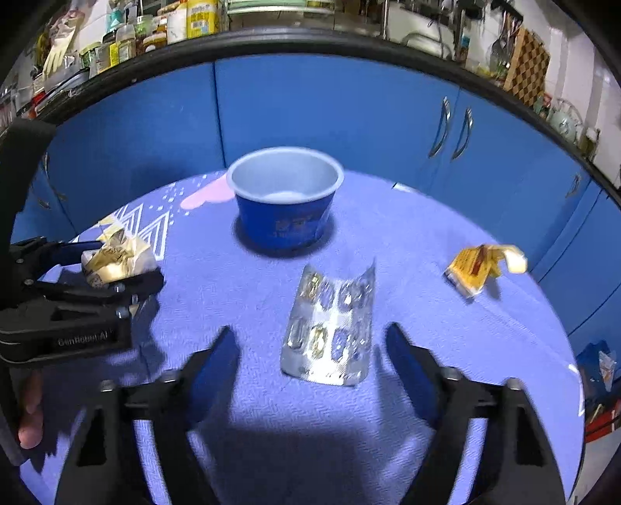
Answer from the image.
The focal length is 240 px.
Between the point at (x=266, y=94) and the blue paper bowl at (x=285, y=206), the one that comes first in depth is the blue paper bowl at (x=285, y=206).
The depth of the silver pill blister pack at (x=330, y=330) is 140 millimetres.
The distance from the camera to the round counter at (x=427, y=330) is 144 millimetres.
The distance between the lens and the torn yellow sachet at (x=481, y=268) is 153 millimetres.
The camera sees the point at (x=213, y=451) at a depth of 88 millimetres.
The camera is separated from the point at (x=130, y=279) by 116 millimetres.
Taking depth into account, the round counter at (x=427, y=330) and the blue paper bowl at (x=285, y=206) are 124 millimetres apart.
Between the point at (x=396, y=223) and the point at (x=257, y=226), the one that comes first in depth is the point at (x=257, y=226).
